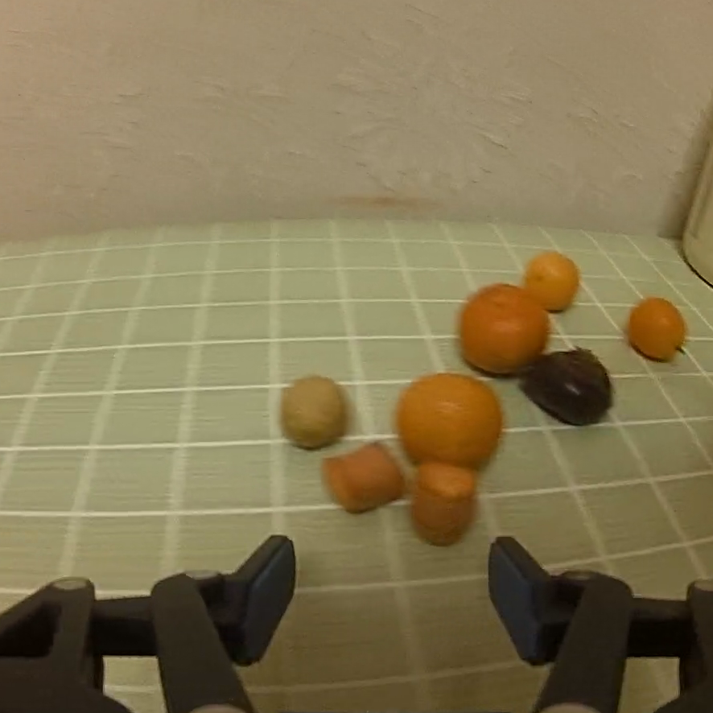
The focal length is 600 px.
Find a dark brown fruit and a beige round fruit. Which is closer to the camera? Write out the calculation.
Dark brown fruit: pixel (566, 386), depth ≈ 24.6 cm
Beige round fruit: pixel (313, 410), depth ≈ 21.9 cm
Depths: 21.9 < 24.6
Closer: beige round fruit
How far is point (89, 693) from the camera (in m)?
0.059
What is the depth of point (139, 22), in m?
0.296
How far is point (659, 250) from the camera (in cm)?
42.1
